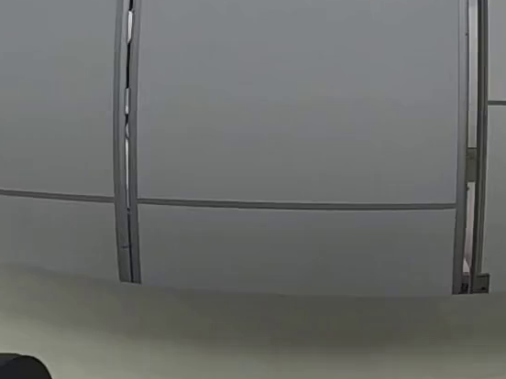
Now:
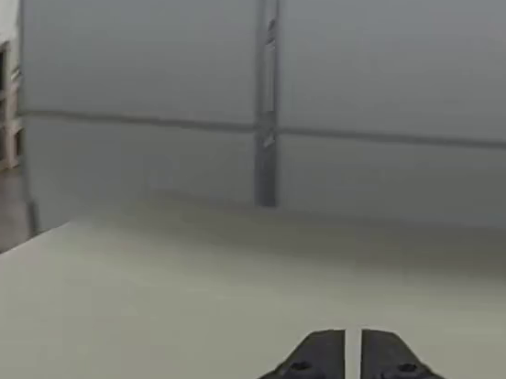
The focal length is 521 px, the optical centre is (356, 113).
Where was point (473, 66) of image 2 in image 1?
[331, 128]
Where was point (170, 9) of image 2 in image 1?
[30, 77]
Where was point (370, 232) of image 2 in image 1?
[218, 305]
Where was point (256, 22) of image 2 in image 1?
[113, 89]
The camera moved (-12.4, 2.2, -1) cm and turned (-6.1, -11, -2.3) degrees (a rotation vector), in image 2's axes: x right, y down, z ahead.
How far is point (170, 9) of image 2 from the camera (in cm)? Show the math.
Match in image 1: (30, 77)
Lens distortion: too large to triangulate
Estimated depth ≈ 155.2 cm
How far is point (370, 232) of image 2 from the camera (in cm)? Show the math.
Match in image 1: (218, 305)
Lens distortion: too large to triangulate
Estimated depth ≈ 105.2 cm
